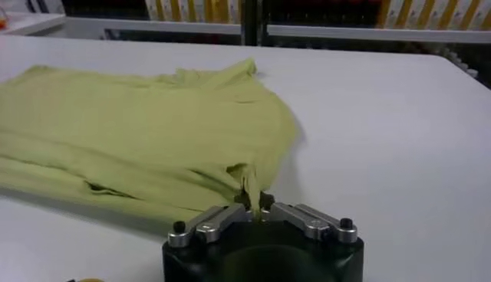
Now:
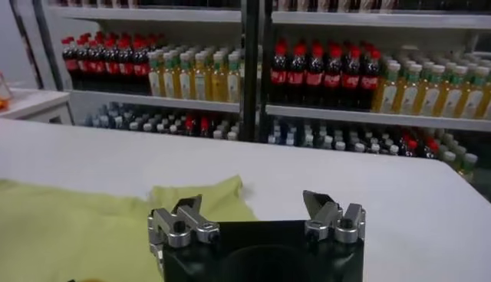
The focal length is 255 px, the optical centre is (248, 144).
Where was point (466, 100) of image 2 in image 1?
[475, 9]
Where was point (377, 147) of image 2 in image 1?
hidden
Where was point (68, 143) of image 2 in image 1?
[78, 52]
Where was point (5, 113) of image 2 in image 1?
[4, 31]
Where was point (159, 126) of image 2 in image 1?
hidden
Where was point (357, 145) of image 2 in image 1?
hidden
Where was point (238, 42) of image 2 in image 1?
out of view
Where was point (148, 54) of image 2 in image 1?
out of view
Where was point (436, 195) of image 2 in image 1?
[429, 79]
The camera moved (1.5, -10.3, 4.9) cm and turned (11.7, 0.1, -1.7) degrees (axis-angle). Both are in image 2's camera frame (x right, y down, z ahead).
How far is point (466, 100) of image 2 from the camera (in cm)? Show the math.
Same point in image 1: (475, 9)
Lens distortion: small
Without the rotation = (475, 9) rotated by (-11.7, -0.1, 1.7) degrees = (460, 76)
Parallax in y = 76 - 100 = -24 px
Pixels from centre = 76 - 144 = -68 px
Depth = (focal length * move down - pixels from centre * move ahead) / parallax = (255 * (-10.3) - (-68) * 4.9) / (-24) = (-2626.5 - (-333.2)) / (-24) = -2293.3 / (-24) = 95.6 cm
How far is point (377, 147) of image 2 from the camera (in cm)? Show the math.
Same point in image 1: hidden, so can't triangulate
Estimated depth ≈ 108.4 cm
